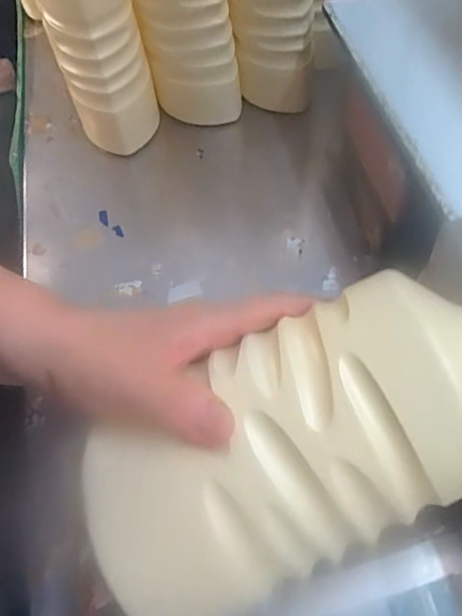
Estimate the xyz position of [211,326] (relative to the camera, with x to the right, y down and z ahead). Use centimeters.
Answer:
(-0.9, 0.6, 27.0)

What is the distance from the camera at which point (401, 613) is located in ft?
1.03

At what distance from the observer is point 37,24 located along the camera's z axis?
23.51 inches

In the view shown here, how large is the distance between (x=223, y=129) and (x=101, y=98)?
0.433ft

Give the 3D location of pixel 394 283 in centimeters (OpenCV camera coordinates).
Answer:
(7.8, -1.3, 24.6)

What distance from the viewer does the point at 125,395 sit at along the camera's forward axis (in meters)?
0.25

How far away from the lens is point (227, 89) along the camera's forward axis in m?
0.48

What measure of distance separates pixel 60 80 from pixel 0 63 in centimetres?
48.6

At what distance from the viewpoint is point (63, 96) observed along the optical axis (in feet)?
1.83

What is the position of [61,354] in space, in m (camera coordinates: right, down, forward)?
(-0.082, 0.020, 0.271)

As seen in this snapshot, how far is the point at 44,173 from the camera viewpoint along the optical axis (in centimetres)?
51.0

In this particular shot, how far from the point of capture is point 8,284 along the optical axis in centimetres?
31.5

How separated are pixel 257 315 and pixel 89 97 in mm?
291

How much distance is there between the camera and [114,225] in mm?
464

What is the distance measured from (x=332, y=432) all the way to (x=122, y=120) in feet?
1.16

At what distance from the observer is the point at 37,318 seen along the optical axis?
11.52 inches

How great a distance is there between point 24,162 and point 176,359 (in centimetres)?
34.8
